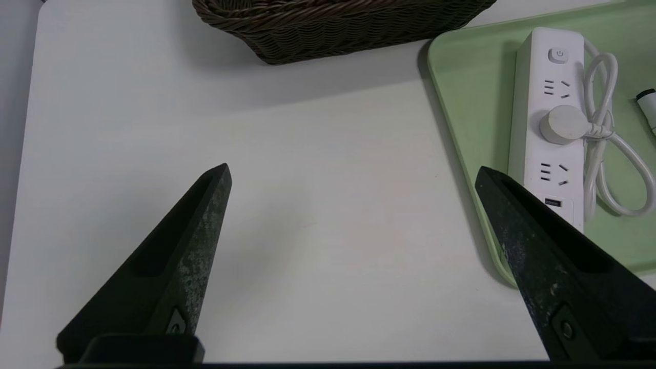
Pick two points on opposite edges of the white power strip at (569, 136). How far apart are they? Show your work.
Physical size ≈ 17.9 cm
Edges: (534, 29), (594, 211)
Size in the image = √((594 − 534)² + (211 − 29)²) = 192 px
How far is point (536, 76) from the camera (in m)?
0.301
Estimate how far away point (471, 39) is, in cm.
35.3
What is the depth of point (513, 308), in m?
0.270
